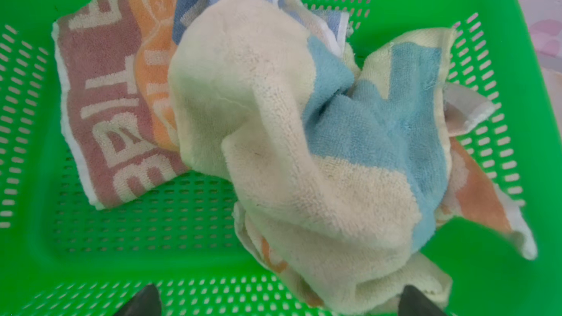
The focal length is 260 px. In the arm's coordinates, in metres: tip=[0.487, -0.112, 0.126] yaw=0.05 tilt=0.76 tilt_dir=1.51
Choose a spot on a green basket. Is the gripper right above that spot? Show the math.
Green basket: at (539, 124)
Where the gripper would land: (260, 271)
Error right in the picture ≈ 0.156 m
Error up in the picture ≈ 0.079 m
Picture right, in the arm's axes = (cos(yaw), sin(yaw)) = (cos(0.05), sin(0.05)) = (0.999, 0.050)
Picture up, in the arm's axes = (-sin(yaw), cos(yaw)) = (-0.050, 0.999)
Move = error right × picture right + error up × picture up = 0.156 × (0.999, 0.050) + 0.079 × (-0.050, 0.999) = (0.152, 0.087) m
Goal = tip + move = (0.487, -0.112) + (0.152, 0.087) = (0.639, -0.025) m
Length of the move = √(0.152² + 0.087²) = 0.175 m
Lined up (within 0.02 m)? 0.175 ≥ 0.02, so no
